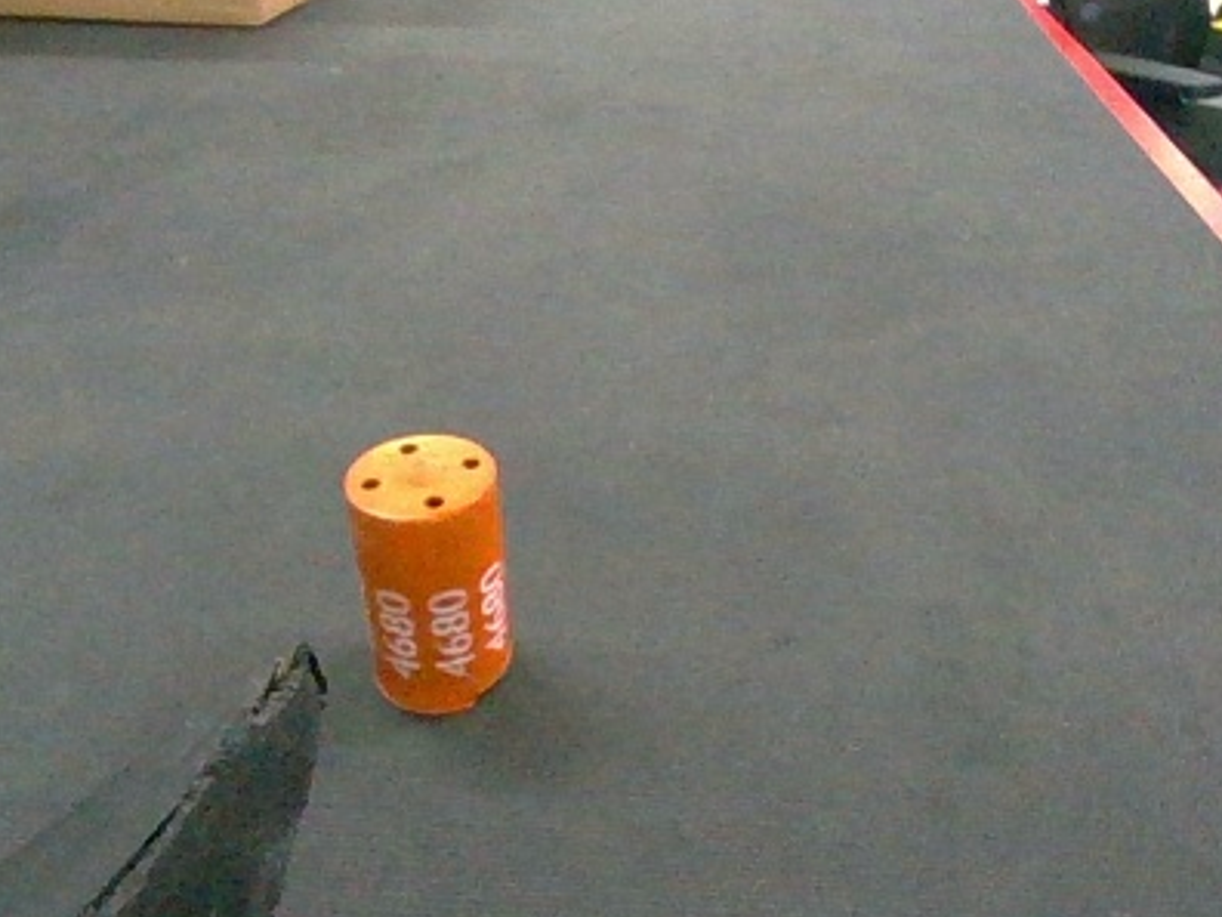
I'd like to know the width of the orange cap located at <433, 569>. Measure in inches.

1.7 in

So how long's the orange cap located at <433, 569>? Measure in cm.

9.0 cm

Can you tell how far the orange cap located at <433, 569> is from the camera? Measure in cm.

36.3 cm

